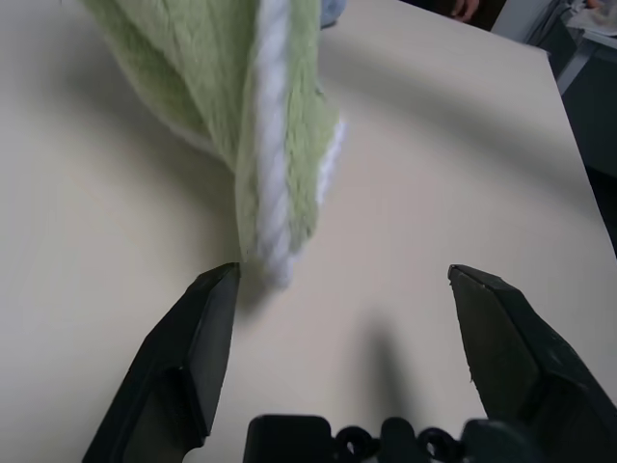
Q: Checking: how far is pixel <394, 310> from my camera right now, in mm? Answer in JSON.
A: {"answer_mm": 150}
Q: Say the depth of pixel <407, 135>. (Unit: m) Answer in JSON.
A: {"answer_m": 0.258}
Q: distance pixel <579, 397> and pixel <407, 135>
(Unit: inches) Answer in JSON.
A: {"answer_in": 8.5}
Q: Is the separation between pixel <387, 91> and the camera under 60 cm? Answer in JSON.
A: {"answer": true}
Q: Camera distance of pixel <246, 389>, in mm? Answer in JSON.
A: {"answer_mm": 115}
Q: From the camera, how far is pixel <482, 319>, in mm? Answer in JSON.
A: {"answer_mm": 97}
